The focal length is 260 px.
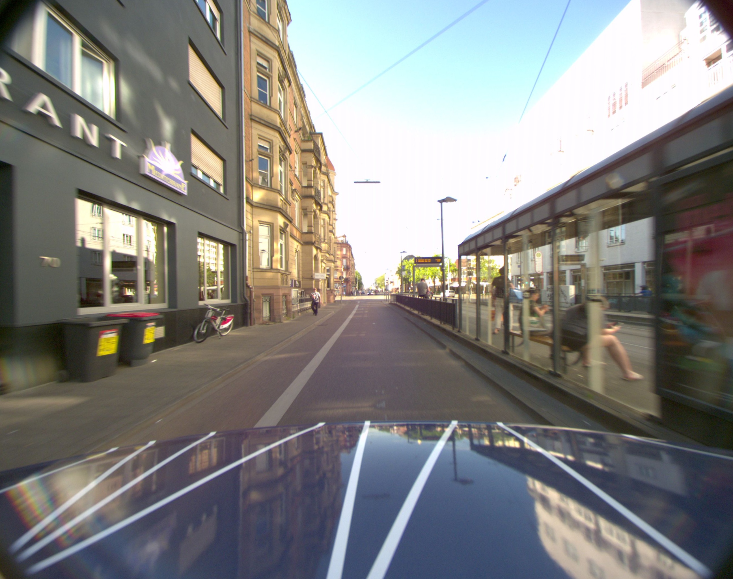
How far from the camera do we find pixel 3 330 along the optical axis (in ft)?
12.2

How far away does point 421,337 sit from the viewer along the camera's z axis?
8.66 metres

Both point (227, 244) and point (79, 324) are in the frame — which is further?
point (227, 244)

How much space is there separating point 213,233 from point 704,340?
1064 cm

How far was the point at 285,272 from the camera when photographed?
46.1 ft

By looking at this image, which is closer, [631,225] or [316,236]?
[631,225]

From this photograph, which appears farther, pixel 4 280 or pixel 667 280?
pixel 4 280

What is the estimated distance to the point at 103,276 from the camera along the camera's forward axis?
5.37 m

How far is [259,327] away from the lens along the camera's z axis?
11340 mm

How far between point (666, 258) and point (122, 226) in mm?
10609

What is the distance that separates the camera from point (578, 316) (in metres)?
3.59

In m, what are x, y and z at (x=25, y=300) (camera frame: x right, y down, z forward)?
(-5.20, 0.12, 3.91)

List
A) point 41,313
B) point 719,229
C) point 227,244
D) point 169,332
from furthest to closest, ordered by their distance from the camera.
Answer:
1. point 227,244
2. point 169,332
3. point 41,313
4. point 719,229

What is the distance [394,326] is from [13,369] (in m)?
9.73

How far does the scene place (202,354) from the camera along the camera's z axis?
669 centimetres

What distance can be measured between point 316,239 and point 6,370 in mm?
19148

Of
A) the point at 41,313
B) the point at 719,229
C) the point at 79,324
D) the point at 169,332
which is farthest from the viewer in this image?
the point at 169,332

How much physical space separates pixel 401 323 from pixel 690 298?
33.3ft

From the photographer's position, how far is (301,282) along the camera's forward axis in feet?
69.3

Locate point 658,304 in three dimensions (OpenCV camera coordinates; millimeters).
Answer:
(2446, 99, 2165)

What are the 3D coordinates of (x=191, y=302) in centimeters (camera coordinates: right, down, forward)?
(-524, 31, 765)

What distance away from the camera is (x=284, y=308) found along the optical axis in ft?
45.0

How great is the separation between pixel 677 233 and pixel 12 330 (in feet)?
26.2
